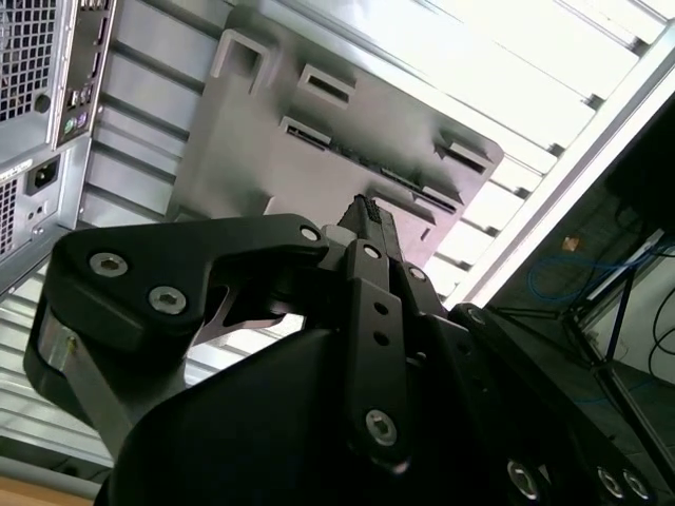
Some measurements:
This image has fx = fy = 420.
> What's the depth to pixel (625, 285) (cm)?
116.1 centimeters
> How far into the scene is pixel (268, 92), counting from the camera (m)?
0.293 meters
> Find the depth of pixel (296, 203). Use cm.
33.7 centimeters
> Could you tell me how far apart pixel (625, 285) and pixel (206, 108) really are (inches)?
49.9 inches
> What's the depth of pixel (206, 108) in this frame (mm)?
300 millimeters
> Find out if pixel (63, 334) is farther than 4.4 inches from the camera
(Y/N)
N
